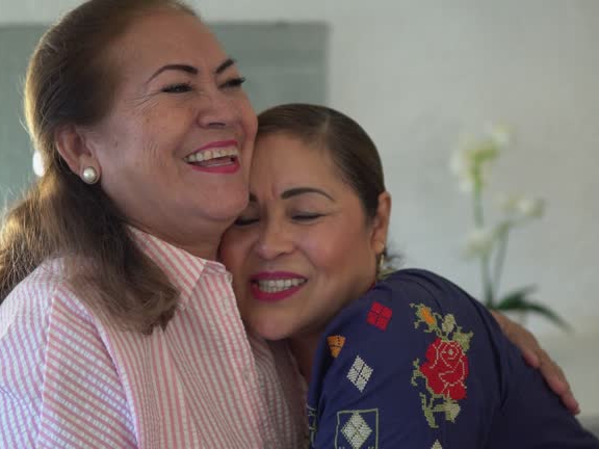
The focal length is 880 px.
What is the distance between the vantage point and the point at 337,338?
1065 millimetres

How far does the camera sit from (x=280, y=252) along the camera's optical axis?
1.17 meters

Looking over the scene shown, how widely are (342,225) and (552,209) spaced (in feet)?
4.17

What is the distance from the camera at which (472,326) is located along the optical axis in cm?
109

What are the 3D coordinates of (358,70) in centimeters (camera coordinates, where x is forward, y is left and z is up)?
(220, -15, 38)

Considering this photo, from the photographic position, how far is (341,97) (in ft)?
7.21

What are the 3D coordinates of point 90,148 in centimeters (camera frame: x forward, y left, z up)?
(113, 26, 10)

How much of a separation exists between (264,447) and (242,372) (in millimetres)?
111

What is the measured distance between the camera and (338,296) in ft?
4.01

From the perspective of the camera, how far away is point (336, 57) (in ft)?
7.17

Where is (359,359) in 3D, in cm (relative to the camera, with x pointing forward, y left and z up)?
(101, -7, -15)

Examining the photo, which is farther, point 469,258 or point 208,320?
point 469,258

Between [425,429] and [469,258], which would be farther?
[469,258]

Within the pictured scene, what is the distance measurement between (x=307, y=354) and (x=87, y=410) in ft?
1.41

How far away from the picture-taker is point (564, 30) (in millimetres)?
2268

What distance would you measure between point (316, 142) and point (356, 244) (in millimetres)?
154

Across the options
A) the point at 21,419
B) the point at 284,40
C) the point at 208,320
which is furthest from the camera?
the point at 284,40

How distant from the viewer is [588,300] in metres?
2.38

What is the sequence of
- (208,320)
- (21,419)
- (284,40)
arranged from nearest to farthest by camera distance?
(21,419) < (208,320) < (284,40)

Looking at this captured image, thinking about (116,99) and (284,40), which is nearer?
(116,99)

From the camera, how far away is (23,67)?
204 centimetres

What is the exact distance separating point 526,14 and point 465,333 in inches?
55.7

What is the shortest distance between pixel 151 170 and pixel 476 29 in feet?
4.49
